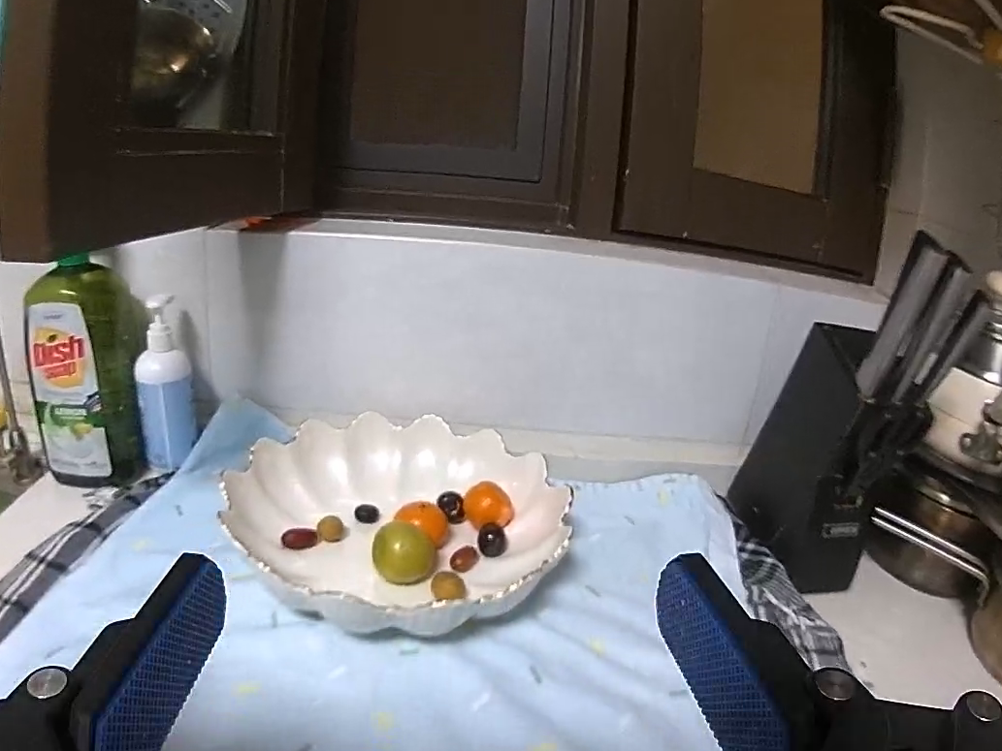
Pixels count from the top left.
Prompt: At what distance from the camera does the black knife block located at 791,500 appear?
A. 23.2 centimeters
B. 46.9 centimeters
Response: B.

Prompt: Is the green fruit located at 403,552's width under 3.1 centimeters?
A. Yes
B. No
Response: B.

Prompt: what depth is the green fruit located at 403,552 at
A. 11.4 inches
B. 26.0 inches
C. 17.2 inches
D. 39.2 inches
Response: C.

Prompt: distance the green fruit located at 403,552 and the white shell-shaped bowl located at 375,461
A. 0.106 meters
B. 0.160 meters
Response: B.

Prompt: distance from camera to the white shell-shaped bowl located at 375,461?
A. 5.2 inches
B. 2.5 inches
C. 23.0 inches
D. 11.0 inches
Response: C.

